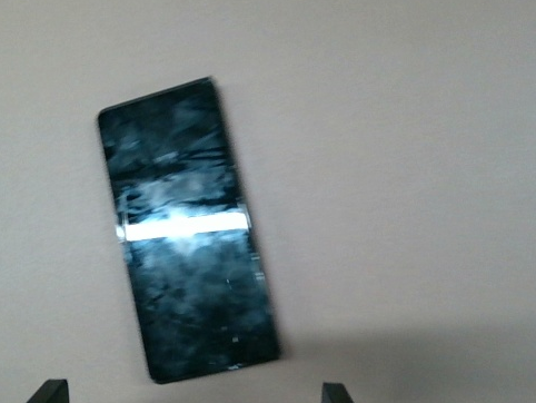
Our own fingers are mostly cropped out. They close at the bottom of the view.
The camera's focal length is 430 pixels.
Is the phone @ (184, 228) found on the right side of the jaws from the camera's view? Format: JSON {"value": false}
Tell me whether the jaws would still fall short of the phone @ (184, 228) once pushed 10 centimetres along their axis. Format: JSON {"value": false}
